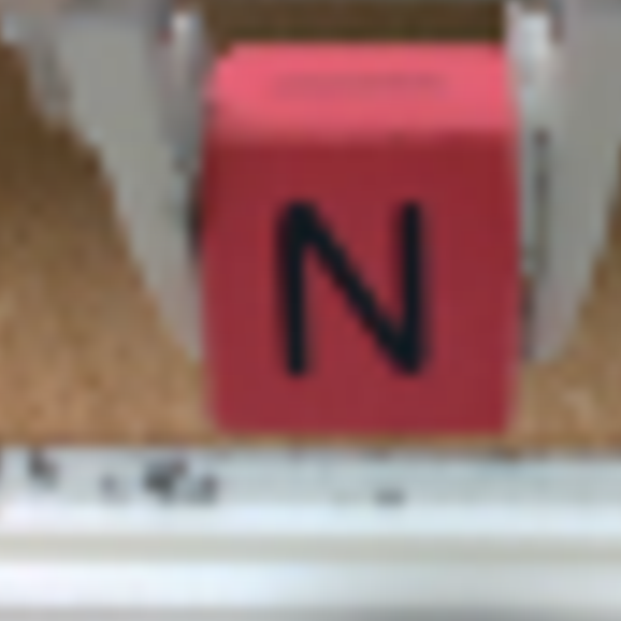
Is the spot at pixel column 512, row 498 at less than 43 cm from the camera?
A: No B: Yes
B: Yes
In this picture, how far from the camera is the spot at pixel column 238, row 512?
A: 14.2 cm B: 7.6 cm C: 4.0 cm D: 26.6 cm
D: 26.6 cm
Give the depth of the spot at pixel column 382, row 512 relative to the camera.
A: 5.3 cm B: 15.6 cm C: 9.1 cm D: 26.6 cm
D: 26.6 cm
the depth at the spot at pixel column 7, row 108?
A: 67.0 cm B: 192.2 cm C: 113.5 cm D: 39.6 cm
D: 39.6 cm
